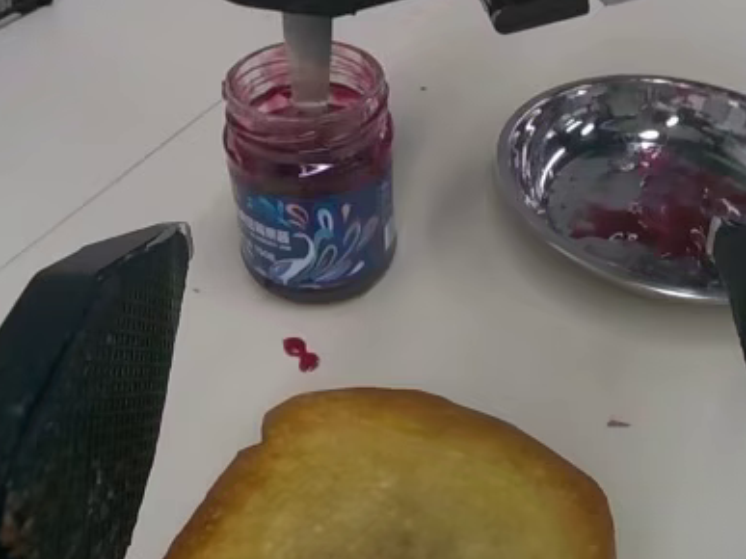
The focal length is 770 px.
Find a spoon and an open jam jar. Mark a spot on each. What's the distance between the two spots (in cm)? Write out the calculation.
Spoon: at (305, 60), depth ≈ 23.8 cm
Open jam jar: at (309, 170), depth ≈ 23.4 cm
Offset in the image plane ≈ 3.4 cm
Depth offset = 23.8 − 23.4 = 0.4 cm
Distance = √(offset in the image plane² + depth offset²) = √(3.4² + 0.4²) = 3.4 cm
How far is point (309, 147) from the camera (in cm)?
23.1
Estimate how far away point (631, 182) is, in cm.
31.8
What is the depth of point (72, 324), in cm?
6.9
